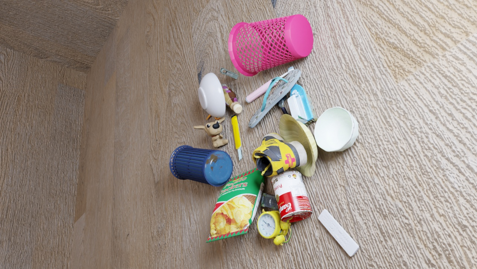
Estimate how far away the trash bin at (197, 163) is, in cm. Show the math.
Edges: (169, 159), (232, 172)
Physical span parallel to the image plane: about 24.1 cm
Apparent span = sqrt((232 - 169)^2 + (172 - 159)^2) = 64 px
Focal length: about 340 px
Depth = focal length * physical span / apparent span = 340 * 24.1 / 64 = 128.0 cm
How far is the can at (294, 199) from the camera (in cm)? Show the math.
Edges: (285, 171), (299, 220)
Physical span parallel to the image plane: about 14.1 cm
Apparent span = sqrt((299 - 285)^2 + (220 - 171)^2) = 51 px
Depth = focal length * physical span / apparent span = 340 * 14.1 / 51 = 94.0 cm
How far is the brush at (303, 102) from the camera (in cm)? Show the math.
Edges: (293, 86), (308, 124)
Physical span parallel to the image plane: about 12.1 cm
Apparent span = sqrt((308 - 293)^2 + (124 - 86)^2) = 41 px
Depth = focal length * physical span / apparent span = 340 * 12.1 / 41 = 100.3 cm
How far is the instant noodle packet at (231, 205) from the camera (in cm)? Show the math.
Edges: (257, 168), (206, 242)
Physical span parallel to the image plane: about 28.4 cm
Apparent span = sqrt((257 - 206)^2 + (242 - 168)^2) = 90 px
Depth = focal length * physical span / apparent span = 340 * 28.4 / 90 = 107.3 cm
